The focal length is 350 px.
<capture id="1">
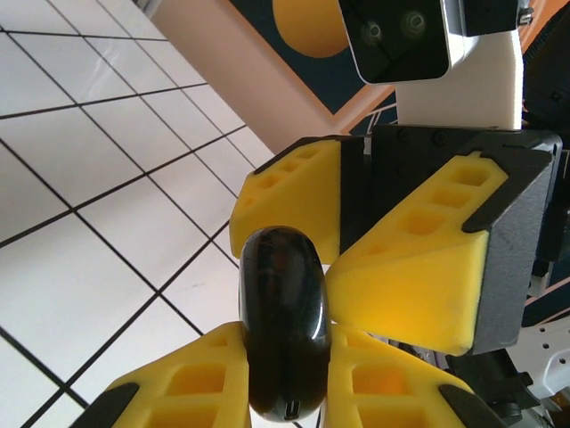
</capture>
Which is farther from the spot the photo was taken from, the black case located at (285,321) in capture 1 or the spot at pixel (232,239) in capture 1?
spot at pixel (232,239) in capture 1
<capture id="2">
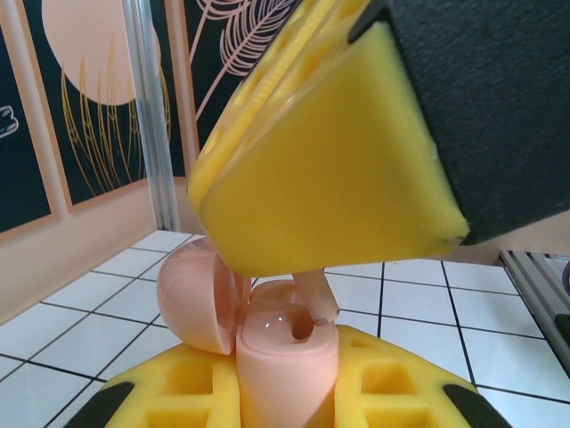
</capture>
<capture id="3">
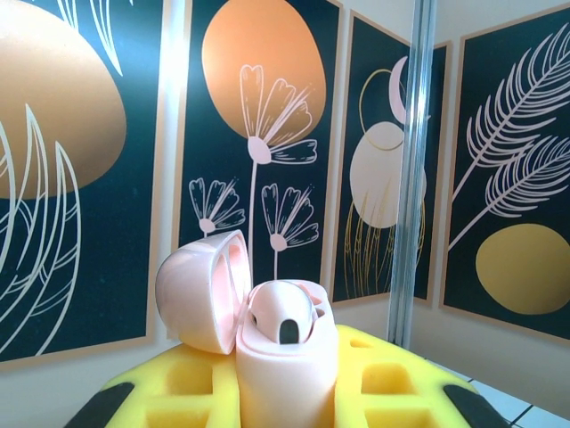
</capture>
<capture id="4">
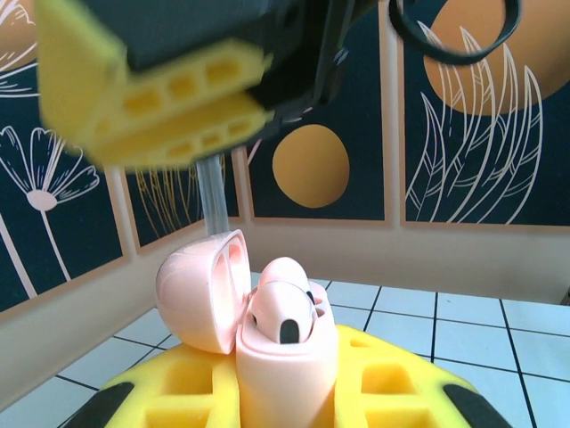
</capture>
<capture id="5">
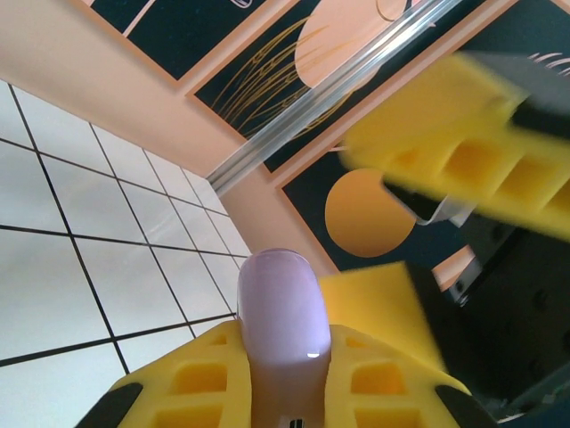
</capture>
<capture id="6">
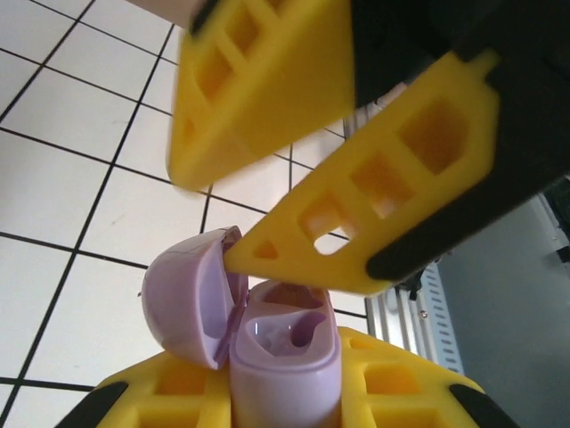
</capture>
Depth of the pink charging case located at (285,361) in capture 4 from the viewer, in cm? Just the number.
5.9
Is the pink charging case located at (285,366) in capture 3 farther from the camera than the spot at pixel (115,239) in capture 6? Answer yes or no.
no
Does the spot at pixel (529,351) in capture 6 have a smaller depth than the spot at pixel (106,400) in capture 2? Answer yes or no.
no
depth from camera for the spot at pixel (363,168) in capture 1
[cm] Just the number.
16.2
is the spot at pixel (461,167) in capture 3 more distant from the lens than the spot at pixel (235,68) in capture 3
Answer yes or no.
yes
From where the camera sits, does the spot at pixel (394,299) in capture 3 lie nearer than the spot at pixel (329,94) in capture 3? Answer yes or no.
no
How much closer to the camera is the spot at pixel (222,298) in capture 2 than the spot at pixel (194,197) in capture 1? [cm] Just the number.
34.6
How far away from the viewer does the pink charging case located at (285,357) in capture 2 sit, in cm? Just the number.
6.1
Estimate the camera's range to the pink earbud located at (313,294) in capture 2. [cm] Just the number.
7.5
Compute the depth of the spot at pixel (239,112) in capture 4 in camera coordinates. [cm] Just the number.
12.1
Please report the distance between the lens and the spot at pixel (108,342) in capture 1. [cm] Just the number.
25.3
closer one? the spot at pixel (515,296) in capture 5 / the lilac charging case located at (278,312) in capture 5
lilac charging case located at (278,312) in capture 5
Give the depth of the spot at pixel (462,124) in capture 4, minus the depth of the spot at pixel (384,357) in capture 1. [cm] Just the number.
54.8
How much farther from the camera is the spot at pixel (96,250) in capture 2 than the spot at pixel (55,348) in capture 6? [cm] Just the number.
42.7
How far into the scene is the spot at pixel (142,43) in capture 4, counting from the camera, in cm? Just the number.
7.9
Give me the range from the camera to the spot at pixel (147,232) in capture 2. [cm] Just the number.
81.9
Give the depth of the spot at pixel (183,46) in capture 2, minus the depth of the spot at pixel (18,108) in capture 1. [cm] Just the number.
40.0
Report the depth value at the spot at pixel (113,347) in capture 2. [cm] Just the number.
43.6
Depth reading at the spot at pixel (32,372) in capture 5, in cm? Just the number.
20.7
